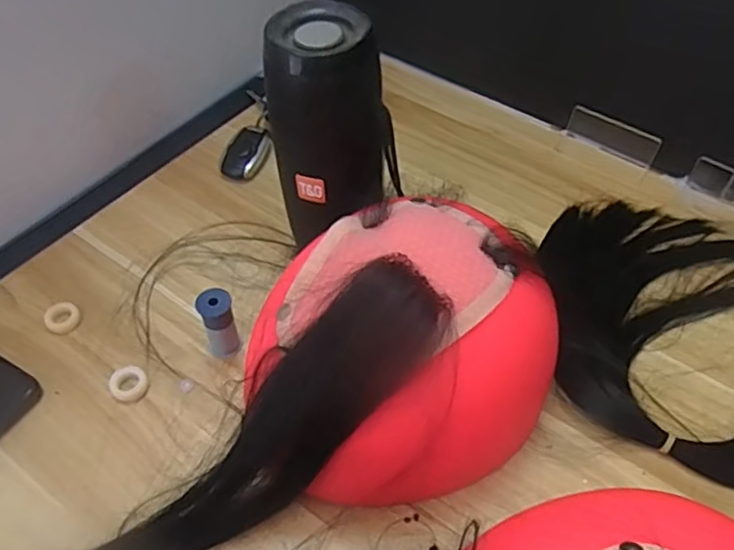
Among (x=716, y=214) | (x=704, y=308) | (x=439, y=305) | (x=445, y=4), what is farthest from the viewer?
(x=445, y=4)

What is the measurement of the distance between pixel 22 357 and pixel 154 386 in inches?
3.62

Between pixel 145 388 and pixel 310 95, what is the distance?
0.214 m

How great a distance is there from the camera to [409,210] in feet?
1.100

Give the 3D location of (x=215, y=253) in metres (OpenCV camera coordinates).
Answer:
(-0.118, -0.016, 0.471)

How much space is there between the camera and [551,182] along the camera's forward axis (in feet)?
1.752

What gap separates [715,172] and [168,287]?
454mm

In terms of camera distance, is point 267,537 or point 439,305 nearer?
point 439,305

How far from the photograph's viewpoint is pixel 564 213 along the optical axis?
50.7cm

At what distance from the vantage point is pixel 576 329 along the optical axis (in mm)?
428

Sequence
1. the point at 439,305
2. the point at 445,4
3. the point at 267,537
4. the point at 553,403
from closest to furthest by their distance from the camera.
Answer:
1. the point at 439,305
2. the point at 267,537
3. the point at 553,403
4. the point at 445,4

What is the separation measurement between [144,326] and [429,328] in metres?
0.235

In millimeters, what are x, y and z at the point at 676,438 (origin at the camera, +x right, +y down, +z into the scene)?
(191, 101, 369)

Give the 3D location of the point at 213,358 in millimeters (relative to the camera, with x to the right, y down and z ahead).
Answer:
(-103, 57, 405)

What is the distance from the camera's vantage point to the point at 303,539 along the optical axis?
0.328m

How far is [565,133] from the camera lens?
575mm

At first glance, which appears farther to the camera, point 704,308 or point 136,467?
point 704,308

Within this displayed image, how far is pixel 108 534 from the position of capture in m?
0.335

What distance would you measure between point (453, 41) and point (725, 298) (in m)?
0.348

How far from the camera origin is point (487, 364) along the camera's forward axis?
0.298 m

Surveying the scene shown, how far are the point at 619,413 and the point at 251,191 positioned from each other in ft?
1.083

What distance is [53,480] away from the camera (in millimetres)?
355

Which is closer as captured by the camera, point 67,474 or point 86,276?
point 67,474
